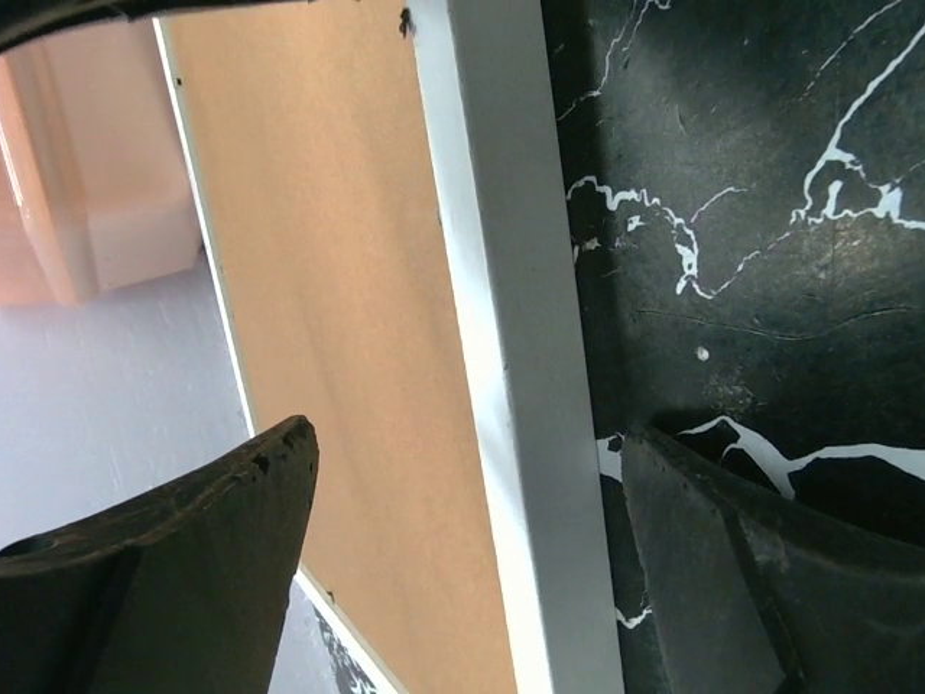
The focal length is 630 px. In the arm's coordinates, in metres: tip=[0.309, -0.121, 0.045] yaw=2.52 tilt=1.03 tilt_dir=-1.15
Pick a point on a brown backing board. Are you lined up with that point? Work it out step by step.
Brown backing board: pixel (297, 71)
Going straight down, the gripper lands at: (498, 416)
Error right in the picture: about -0.164 m
Error up in the picture: about 0.077 m
Picture right, in the arm's axes = (cos(yaw), sin(yaw)) = (cos(2.52), sin(2.52)) = (-0.813, 0.582)
Picture up, in the arm's axes = (-sin(yaw), cos(yaw)) = (-0.582, -0.813)
Move = error right * picture right + error up * picture up = -0.164 * (-0.813, 0.582) + 0.077 * (-0.582, -0.813) = (0.089, -0.158) m
New position = tip + move = (0.309, -0.121) + (0.089, -0.158) = (0.398, -0.279) m
Length of the move = sqrt(0.089^2 + (-0.158)^2) = 0.181 m
Lined up (within 0.02 m)? 0.181 >= 0.02, so no
